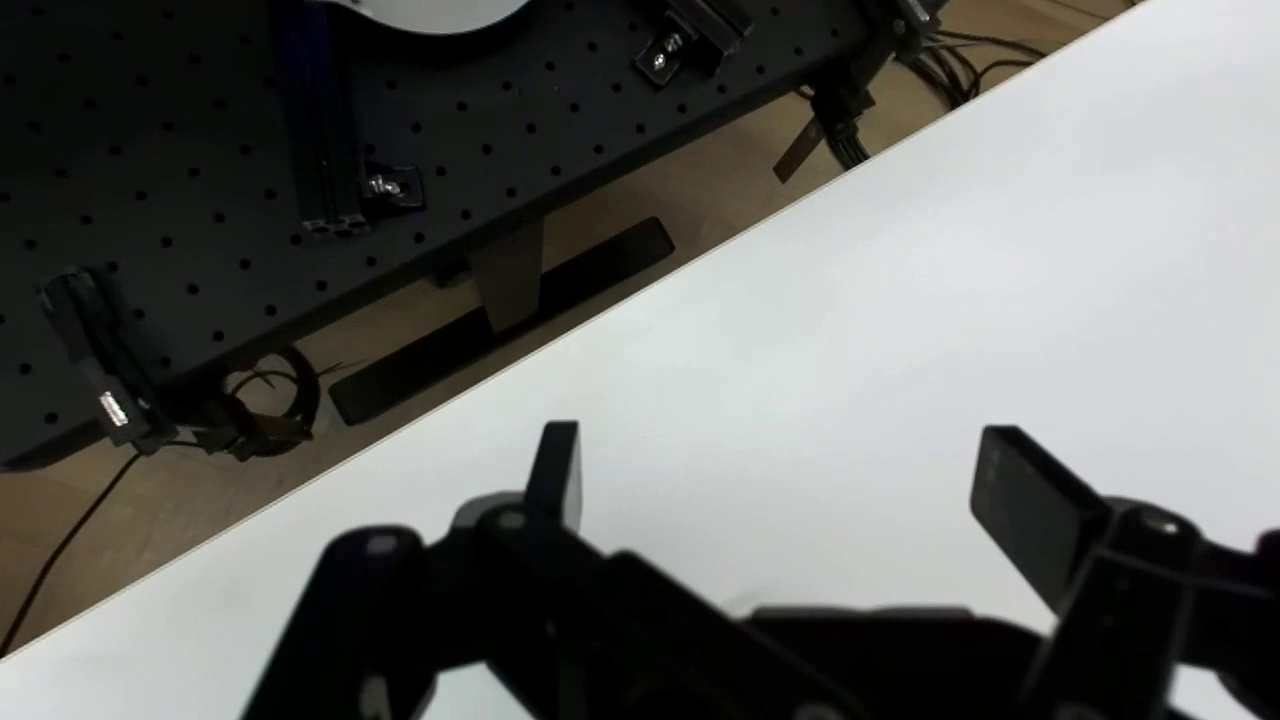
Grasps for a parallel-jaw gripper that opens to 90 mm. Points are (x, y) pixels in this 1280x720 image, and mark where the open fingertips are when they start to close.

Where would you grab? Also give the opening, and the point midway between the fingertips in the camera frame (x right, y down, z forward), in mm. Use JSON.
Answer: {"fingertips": [[72, 378], [148, 339]], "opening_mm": 40, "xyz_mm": [-279, -2, 383]}

